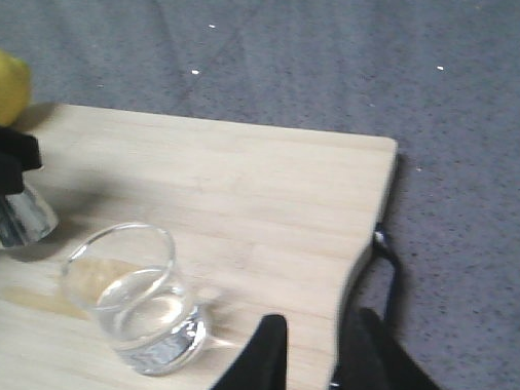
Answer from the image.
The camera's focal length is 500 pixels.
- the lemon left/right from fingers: 236 millimeters left
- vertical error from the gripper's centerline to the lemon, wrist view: 34 millimeters up
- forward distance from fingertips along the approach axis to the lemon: 306 millimeters
